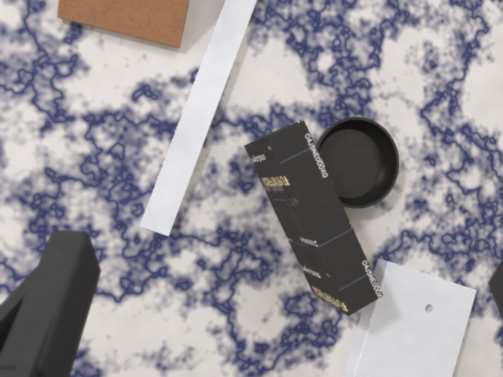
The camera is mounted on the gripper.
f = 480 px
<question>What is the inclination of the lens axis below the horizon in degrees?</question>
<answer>77°</answer>
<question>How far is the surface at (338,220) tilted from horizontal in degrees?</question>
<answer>0°</answer>
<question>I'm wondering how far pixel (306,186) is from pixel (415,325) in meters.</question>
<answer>0.134 m</answer>
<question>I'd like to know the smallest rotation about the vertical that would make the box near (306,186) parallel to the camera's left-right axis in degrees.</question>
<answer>64°</answer>
